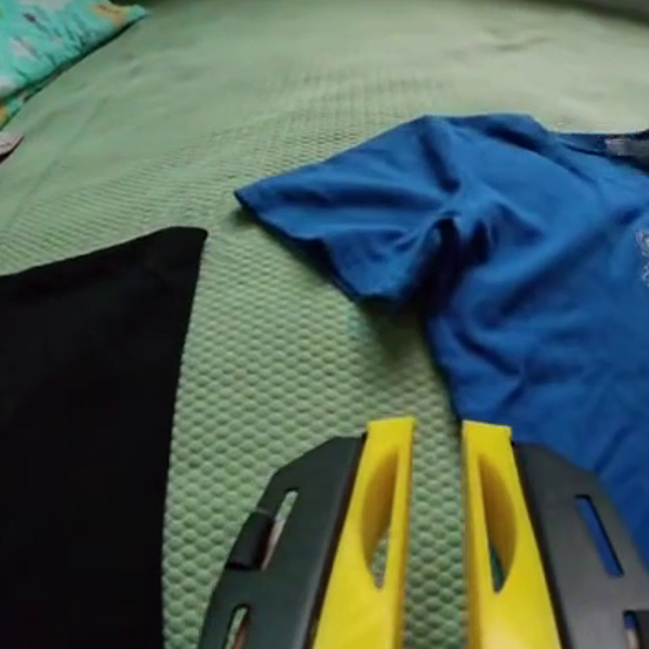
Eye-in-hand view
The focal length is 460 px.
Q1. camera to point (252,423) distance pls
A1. Approx. 265 mm

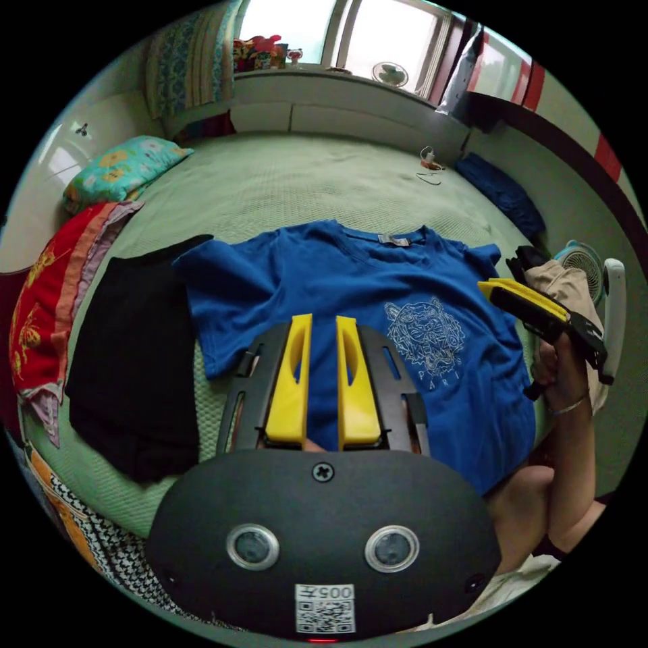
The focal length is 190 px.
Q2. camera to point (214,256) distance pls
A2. Approx. 233 mm

